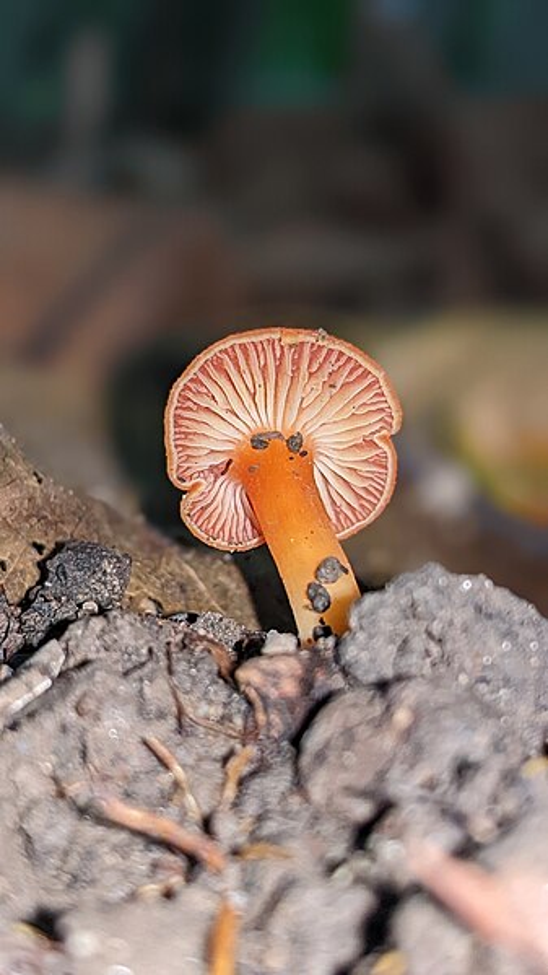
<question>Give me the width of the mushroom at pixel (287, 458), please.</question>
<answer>2.2 cm</answer>
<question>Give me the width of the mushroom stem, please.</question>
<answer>0.7 cm</answer>
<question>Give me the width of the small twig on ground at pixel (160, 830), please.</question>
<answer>0.2 cm</answer>
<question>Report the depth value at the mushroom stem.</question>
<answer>17.5 cm</answer>
